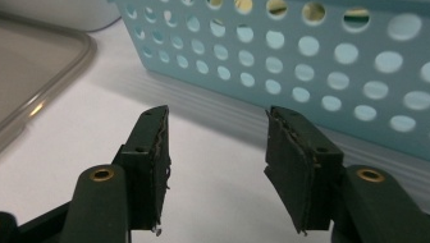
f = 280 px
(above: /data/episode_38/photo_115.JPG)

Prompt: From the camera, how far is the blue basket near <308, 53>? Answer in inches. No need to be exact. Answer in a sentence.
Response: The blue basket near <308, 53> lies at roughly 5 in from the camera.

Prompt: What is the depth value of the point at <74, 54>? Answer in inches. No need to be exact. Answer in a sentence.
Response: The camera depth at the point at <74, 54> is 9 in.

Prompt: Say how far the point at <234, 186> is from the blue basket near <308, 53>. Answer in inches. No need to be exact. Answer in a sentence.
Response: As the crow flies, the point at <234, 186> to the blue basket near <308, 53> is 3 in.

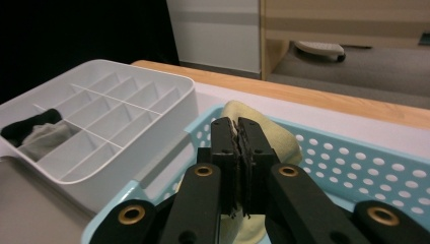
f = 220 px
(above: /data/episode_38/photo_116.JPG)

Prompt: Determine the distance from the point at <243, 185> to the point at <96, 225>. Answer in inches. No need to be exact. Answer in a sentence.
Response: In the real scene, the point at <243, 185> and the point at <96, 225> are separated by 6 in, point to point.

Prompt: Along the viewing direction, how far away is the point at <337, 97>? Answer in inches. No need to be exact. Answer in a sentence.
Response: The distance from the camera to the point at <337, 97> is 17 in.

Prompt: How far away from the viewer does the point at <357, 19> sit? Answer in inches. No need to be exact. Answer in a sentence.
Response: Judging by eye, the point at <357, 19> is 45 in from the camera.

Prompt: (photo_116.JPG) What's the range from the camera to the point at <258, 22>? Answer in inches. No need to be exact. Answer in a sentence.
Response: The camera depth at the point at <258, 22> is 55 in.

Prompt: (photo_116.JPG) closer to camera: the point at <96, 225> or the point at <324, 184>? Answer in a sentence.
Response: Checking the point at <96, 225> against the point at <324, 184>, the one with less depth is the point at <96, 225>.

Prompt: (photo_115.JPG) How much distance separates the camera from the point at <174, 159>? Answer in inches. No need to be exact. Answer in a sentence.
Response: Along the camera's viewing axis, the point at <174, 159> is 6 in out.

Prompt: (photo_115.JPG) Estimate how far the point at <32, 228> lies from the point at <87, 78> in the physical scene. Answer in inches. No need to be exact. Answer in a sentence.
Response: The segment joining the point at <87, 78> and the point at <32, 228> has a length of 7 in.

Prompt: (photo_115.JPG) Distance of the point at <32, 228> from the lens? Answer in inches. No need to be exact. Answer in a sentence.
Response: The camera is separated from the point at <32, 228> by 2 in.

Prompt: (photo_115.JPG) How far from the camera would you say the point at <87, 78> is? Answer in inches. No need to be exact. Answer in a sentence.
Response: The z-distance from the camera to the point at <87, 78> is 8 in.

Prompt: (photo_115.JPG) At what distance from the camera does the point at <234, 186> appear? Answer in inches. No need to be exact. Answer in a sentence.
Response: The point at <234, 186> is at a depth of 6 in.

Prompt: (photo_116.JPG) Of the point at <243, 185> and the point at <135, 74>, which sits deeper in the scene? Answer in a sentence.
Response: Of the point at <243, 185> and the point at <135, 74>, the camera is farther from the point at <135, 74>.

